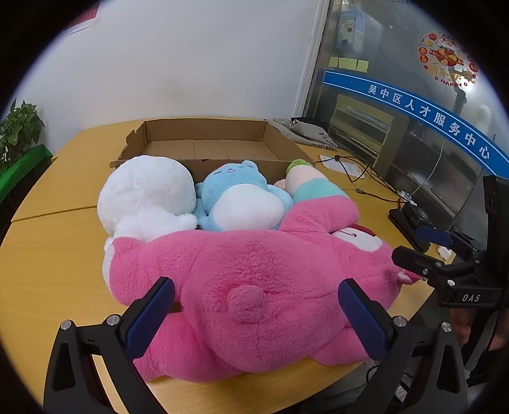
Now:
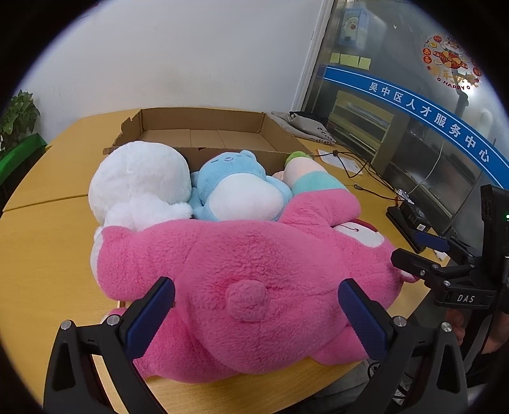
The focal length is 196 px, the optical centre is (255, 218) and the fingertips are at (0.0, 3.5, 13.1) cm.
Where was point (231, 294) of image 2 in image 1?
[232, 297]
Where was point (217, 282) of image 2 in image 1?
[220, 287]
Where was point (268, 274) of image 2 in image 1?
[267, 280]
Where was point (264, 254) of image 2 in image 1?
[262, 262]
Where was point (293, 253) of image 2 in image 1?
[290, 259]
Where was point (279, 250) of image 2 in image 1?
[276, 258]
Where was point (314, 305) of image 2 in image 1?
[310, 307]
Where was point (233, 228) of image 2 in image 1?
[234, 238]
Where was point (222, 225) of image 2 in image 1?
[224, 236]
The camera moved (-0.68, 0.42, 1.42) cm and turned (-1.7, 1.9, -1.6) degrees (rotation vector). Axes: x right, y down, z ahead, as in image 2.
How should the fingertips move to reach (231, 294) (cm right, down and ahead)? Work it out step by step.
Match in image 1: (232, 297)
Lens distortion: small
With the camera's turn undone = (232, 297) rotated by (1.7, -1.9, 1.6) degrees = (224, 290)
Shift in x = 224 − 231 = -7 px, too small to triangulate
Depth by eye ≈ 11.5 cm
Right of the camera ≈ -1.5 cm
Down from the camera ≈ 4.7 cm
Offset = (right, down, depth) − fingertips = (-1.5, 4.7, 11.5) − (0.0, 3.5, 13.1) = (-1.5, 1.2, -1.6) cm
Would the fingertips close on that exact spot? yes
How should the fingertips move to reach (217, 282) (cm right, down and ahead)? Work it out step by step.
Match in image 1: (220, 287)
Lens distortion: small
With the camera's turn undone = (220, 287) rotated by (1.7, -1.9, 1.6) degrees = (212, 280)
Shift in x = 212 − 217 = -5 px, too small to triangulate
Depth by eye ≈ 12.3 cm
Right of the camera ≈ -2.5 cm
Down from the camera ≈ 4.2 cm
Offset = (right, down, depth) − fingertips = (-2.5, 4.2, 12.3) − (0.0, 3.5, 13.1) = (-2.5, 0.7, -0.8) cm
Would the fingertips close on that exact spot? maybe
